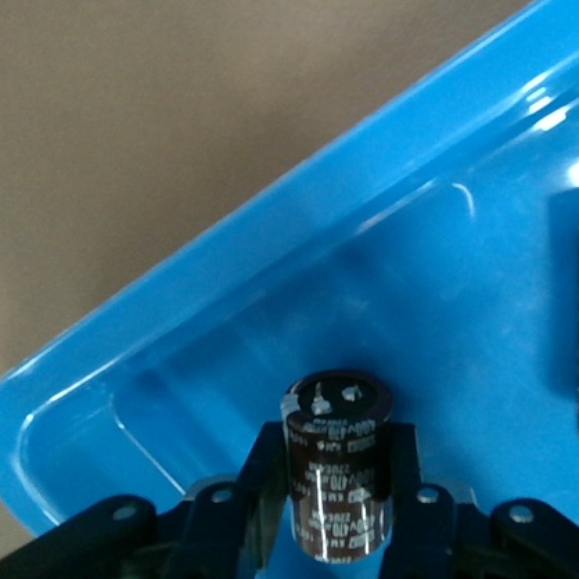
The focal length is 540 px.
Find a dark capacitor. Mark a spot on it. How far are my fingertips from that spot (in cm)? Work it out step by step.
Where the fingertips would meet: pixel (337, 473), depth ≈ 16.4 cm
Dark capacitor: pixel (337, 466), depth ≈ 13.8 cm
Forward = object depth - fingertip depth = 13.8 - 16.4 = -2.6 cm
Right of the fingertips ≈ 0.2 cm
Down from the fingertips ≈ -1.2 cm
Straight-line distance = √(forward² + right² + down²) = √((-2.6)² + 0.2² + (-1.2)²) = 2.9 cm
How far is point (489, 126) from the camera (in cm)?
10.6
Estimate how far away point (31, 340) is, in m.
0.172
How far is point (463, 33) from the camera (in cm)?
12.9
